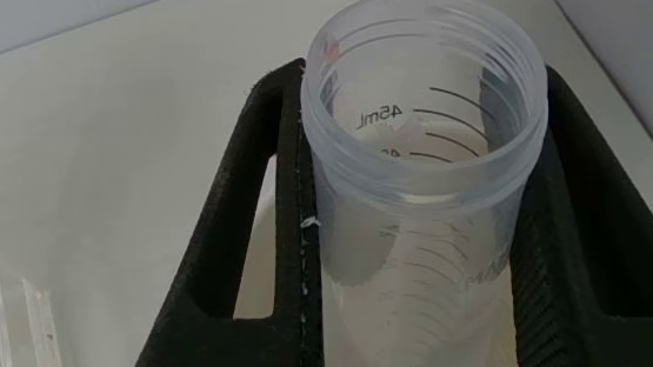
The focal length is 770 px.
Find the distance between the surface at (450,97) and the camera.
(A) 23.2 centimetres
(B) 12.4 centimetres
(B)
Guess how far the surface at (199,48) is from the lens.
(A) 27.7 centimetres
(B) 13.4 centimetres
(A)
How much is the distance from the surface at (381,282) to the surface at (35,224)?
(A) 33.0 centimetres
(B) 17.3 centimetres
(B)
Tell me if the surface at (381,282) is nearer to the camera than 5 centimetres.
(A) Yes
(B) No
(B)
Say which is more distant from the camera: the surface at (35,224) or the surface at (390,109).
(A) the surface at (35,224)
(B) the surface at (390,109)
(A)
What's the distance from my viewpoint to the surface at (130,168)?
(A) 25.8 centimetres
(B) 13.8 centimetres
(A)
